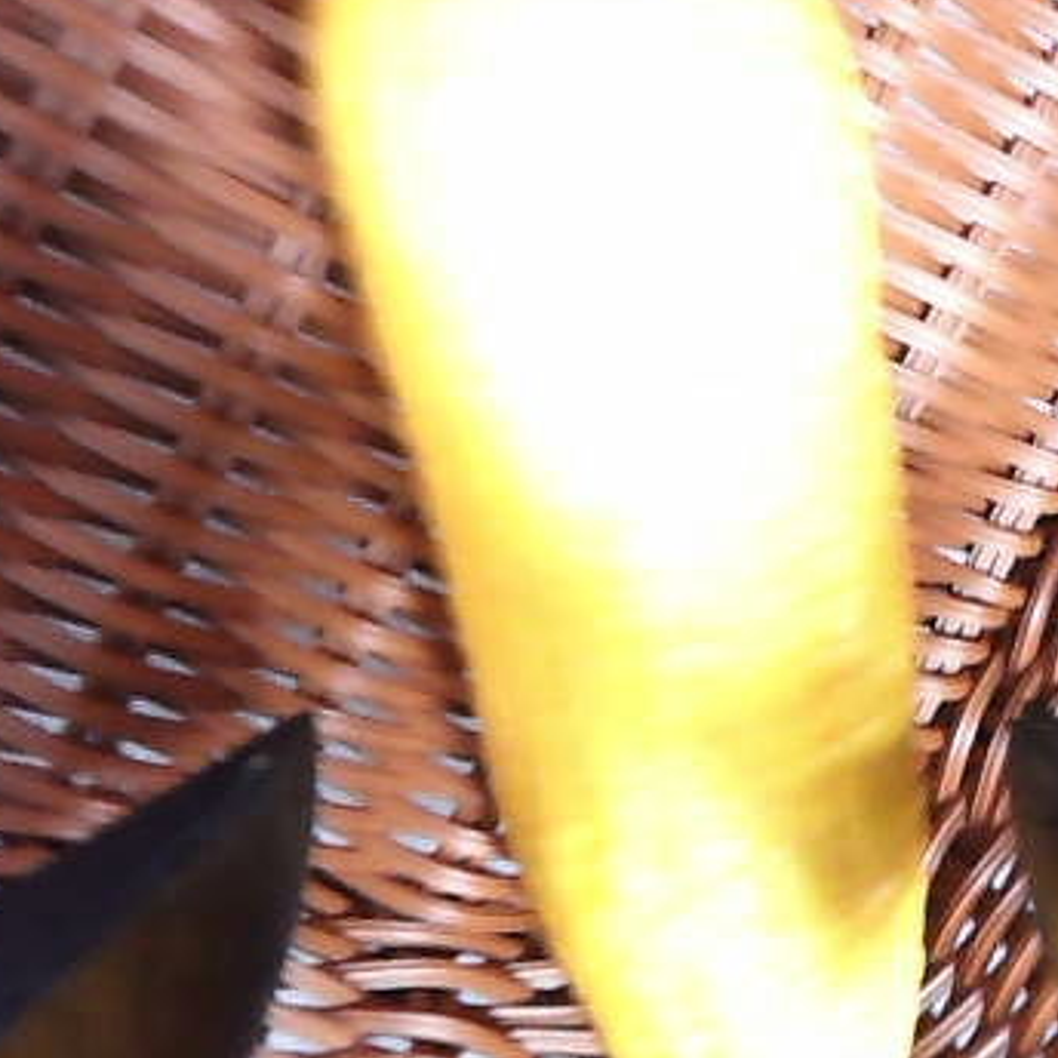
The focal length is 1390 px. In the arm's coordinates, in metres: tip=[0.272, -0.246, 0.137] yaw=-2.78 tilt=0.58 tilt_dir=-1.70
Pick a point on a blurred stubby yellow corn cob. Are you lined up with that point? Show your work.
Blurred stubby yellow corn cob: pixel (647, 499)
Going straight down, the gripper lands at: (642, 751)
Offset right in the image ≈ -0.003 m
Offset up in the image ≈ 0.024 m
Image right, in the arm's axes = (cos(yaw), sin(yaw)) = (cos(-2.78), sin(-2.78)) = (-0.935, -0.354)
Image up, in the arm's axes = (-sin(yaw), cos(yaw)) = (0.354, -0.935)
Move = offset right × image right + offset up × image up = -0.003 × (-0.935, -0.354) + 0.024 × (0.354, -0.935) = (0.011, -0.021) m
Target = tip + move = (0.272, -0.246) + (0.011, -0.021) = (0.283, -0.267) m
Distance to move = √(0.011² + (-0.021)²) = 0.024 m
Lined up (within 0.02 m)? 0.024 ≥ 0.02, so no
